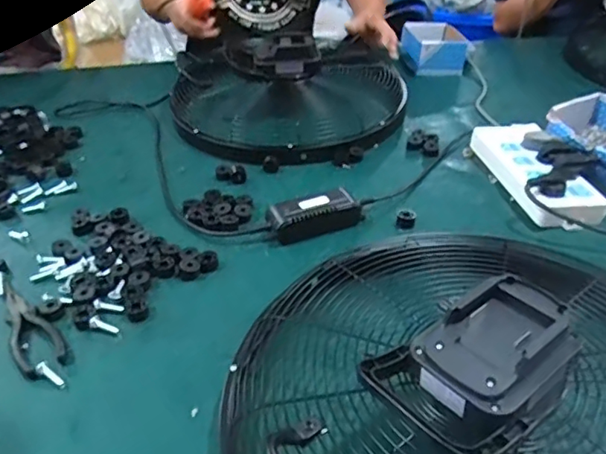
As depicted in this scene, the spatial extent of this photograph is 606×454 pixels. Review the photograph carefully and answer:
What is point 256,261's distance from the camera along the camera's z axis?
683mm

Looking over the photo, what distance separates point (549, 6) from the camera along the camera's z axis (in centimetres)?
153.3

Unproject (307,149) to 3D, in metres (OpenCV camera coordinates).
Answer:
(0.008, -0.128, 0.897)

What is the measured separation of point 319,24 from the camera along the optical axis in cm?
280.3

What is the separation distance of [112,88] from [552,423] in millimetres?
1044

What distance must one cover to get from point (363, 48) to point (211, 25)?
34.3 cm

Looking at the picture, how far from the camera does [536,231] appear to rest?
72.6cm

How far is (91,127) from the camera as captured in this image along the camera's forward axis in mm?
1021

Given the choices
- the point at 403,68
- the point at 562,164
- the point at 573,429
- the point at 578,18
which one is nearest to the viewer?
the point at 573,429

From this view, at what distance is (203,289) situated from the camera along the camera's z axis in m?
0.635

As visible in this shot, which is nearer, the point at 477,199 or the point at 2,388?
the point at 2,388

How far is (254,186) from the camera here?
84.8 cm

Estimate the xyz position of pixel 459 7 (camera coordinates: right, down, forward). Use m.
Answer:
(0.694, -0.975, 2.395)

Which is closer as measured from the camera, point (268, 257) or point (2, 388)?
point (2, 388)

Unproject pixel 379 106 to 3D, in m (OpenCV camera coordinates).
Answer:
(0.146, -0.231, 1.032)

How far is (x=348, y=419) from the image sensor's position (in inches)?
18.62

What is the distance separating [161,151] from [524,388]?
73.8cm

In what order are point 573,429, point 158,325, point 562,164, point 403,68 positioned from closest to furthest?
point 573,429, point 158,325, point 562,164, point 403,68

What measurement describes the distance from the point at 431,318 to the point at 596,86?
101.6cm

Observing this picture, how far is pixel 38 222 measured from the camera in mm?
756

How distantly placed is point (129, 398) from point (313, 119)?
2.231ft

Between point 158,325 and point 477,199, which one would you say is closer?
point 158,325

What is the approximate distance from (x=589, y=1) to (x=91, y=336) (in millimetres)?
1525
